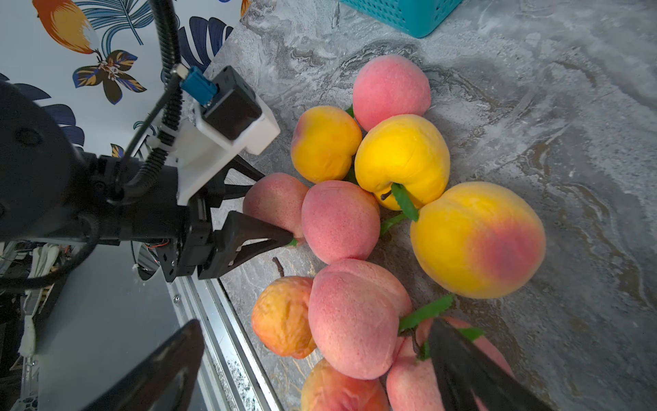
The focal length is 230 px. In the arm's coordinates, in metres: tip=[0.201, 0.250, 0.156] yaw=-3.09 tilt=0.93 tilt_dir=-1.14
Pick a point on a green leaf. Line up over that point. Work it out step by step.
Green leaf: at (400, 193)
Spot straight below the gripper: (365, 320)
Gap right in the picture ≈ 0.030 m
Gap up in the picture ≈ 0.087 m
Picture right, in the arm's axes = (cos(yaw), sin(yaw)) = (cos(-3.09), sin(-3.09)) = (-0.999, -0.052)
Picture up, in the arm's axes = (-sin(yaw), cos(yaw)) = (0.052, -0.999)
Move = gap right × picture right + gap up × picture up = 0.030 × (-0.999, -0.052) + 0.087 × (0.052, -0.999) = (-0.025, -0.088) m
Target = tip + move = (0.201, 0.250) + (-0.025, -0.088) = (0.176, 0.162) m
Length of the move = √((-0.025)² + (-0.088)²) = 0.091 m
Lined up already (within 0.02 m)? 0.091 ≥ 0.02, so no
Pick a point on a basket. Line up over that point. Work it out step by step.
Basket: at (416, 17)
Spot straight below the gripper: (365, 320)
Gap right in the picture ≈ 0.068 m
Gap up in the picture ≈ 0.285 m
Picture right, in the arm's axes = (cos(yaw), sin(yaw)) = (cos(-3.09), sin(-3.09)) = (-0.999, -0.052)
Picture up, in the arm's axes = (-sin(yaw), cos(yaw)) = (0.052, -0.999)
Move = gap right × picture right + gap up × picture up = 0.068 × (-0.999, -0.052) + 0.285 × (0.052, -0.999) = (-0.053, -0.288) m
Target = tip + move = (0.201, 0.250) + (-0.053, -0.288) = (0.148, -0.038) m
Length of the move = √((-0.053)² + (-0.288)²) = 0.293 m
Lined up already (within 0.02 m)? 0.293 ≥ 0.02, so no
